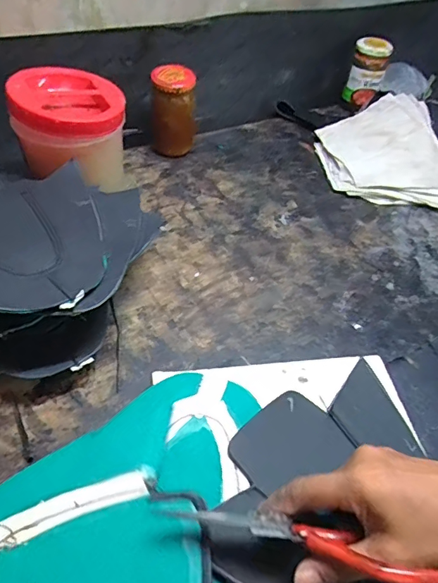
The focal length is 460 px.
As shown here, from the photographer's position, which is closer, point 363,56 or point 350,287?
point 350,287

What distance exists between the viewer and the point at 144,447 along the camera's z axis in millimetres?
358

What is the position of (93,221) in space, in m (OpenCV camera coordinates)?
(-0.124, -0.069, 0.450)

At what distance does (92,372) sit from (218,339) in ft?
0.421

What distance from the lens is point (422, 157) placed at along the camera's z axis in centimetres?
69.1

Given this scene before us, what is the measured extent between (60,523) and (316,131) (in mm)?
659

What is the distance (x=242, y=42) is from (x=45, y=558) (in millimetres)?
706

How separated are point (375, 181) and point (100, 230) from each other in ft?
1.532

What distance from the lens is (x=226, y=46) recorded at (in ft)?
2.294

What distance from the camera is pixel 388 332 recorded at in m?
0.502

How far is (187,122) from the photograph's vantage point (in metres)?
0.653

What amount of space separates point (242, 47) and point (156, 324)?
48.6 centimetres

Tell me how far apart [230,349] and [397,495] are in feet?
0.750

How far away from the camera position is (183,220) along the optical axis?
592 millimetres

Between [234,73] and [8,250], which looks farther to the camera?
[234,73]

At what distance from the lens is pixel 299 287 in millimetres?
532

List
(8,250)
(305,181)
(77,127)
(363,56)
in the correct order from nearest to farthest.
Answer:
(8,250) < (77,127) < (305,181) < (363,56)

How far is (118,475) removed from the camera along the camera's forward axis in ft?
1.120

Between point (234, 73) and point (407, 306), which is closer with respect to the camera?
point (407, 306)

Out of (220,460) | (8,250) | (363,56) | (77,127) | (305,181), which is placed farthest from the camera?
(363,56)

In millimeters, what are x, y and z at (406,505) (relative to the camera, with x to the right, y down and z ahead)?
(108, 123, 263)

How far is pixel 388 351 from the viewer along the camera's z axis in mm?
485

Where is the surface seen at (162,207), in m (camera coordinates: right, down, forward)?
(-0.074, -0.111, 0.605)
